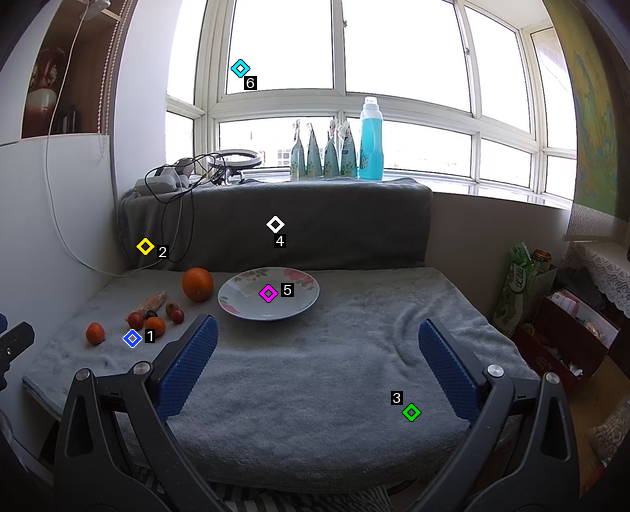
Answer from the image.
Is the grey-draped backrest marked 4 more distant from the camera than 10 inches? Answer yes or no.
yes
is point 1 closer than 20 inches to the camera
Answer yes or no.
yes
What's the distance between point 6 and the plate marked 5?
approx. 49.4 inches
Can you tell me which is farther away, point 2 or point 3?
point 2
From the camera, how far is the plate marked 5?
approx. 17.7 inches
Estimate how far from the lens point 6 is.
approx. 39.8 inches
